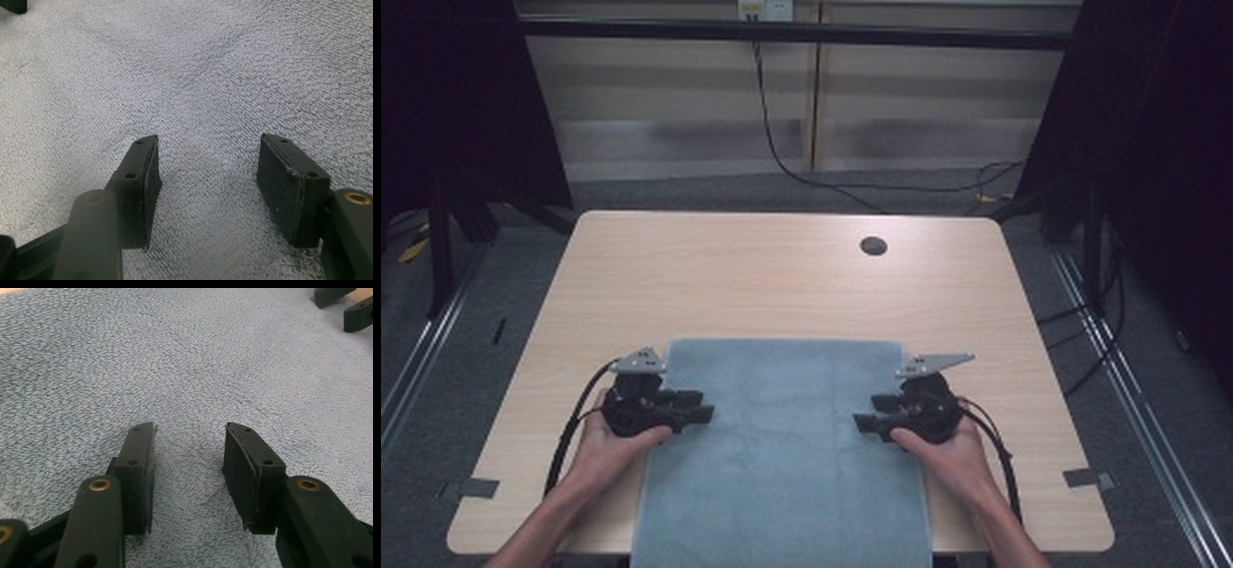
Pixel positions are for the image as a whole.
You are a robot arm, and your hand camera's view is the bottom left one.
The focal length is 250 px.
> Can you see whether the surface at (236, 419) or the terry cloth near (93, 376) is farther from the camera?
surface at (236, 419)
> I'd like the distance from the camera to the surface at (281, 322). (Unit: inches) A rough figure will do. Digits only.
9
> From the viewpoint of this shot, is the surface at (16, 348) under 10 in away? Reply YES or NO.
YES
> Which is farther out, the surface at (196, 532) or the surface at (153, 377)?
surface at (153, 377)
> How far does the surface at (337, 489) lie from the point of view of this shot, in inches? A rough figure will do. Digits only.
6
